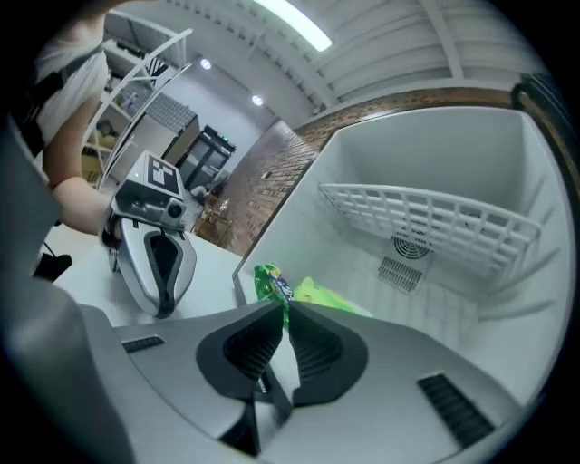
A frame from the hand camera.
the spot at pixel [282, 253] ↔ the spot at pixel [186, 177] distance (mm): 5346
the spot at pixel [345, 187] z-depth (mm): 216
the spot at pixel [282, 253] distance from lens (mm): 277
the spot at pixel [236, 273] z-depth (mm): 255
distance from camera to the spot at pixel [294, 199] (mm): 261
